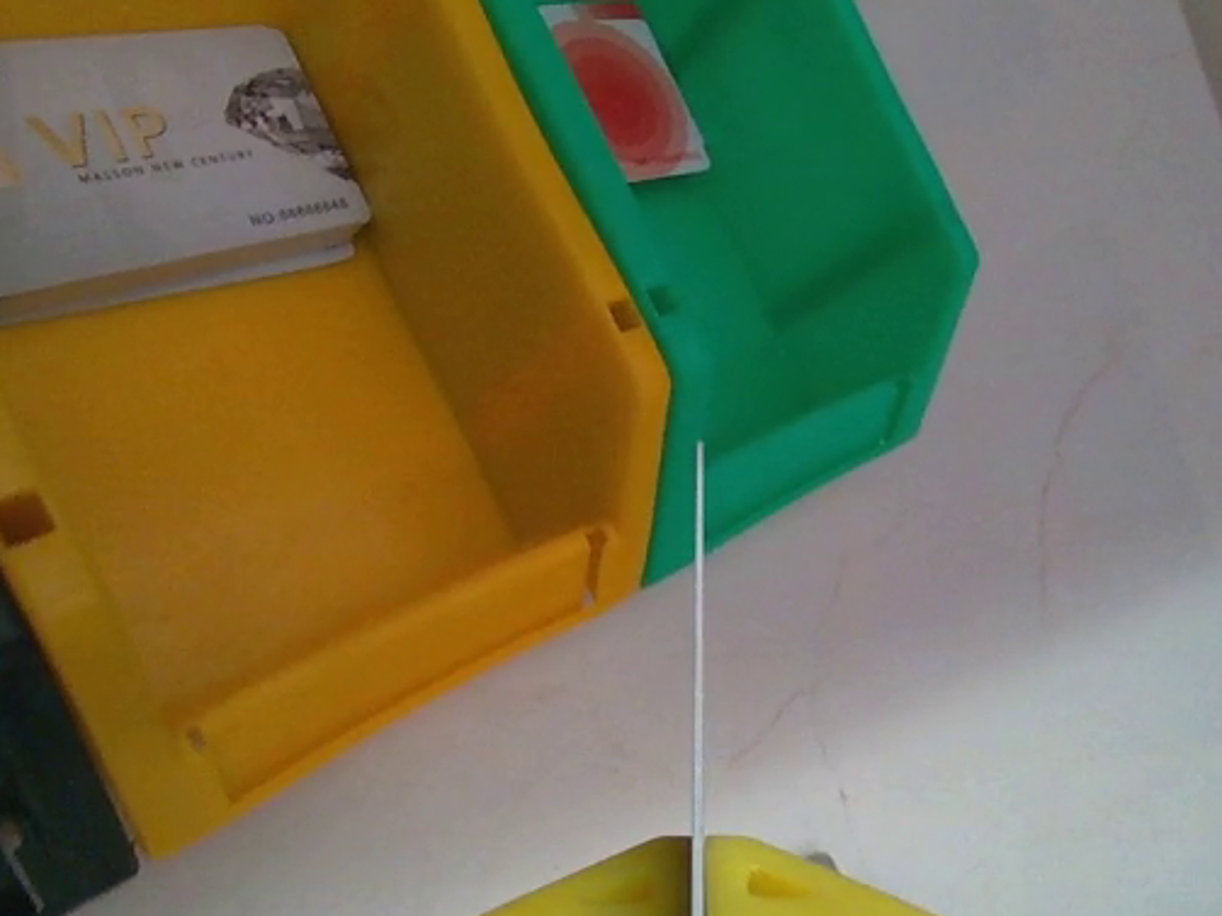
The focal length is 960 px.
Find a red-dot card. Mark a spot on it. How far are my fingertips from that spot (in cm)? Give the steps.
Where the fingertips would meet: pixel (702, 889), depth ≈ 9.4 cm
Red-dot card: pixel (613, 49), depth ≈ 30.0 cm
Forward = object depth - fingertip depth = 30.0 - 9.4 = 20.6 cm
Right of the fingertips ≈ -2.5 cm
Down from the fingertips ≈ -18.8 cm
Straight-line distance = sqrt(forward^2 + right^2 + down^2) = sqrt(20.6^2 + (-2.5)^2 + (-18.8)^2) = 28.0 cm
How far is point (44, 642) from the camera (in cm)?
13.4
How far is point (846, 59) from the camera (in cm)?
27.1
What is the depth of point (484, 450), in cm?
24.9
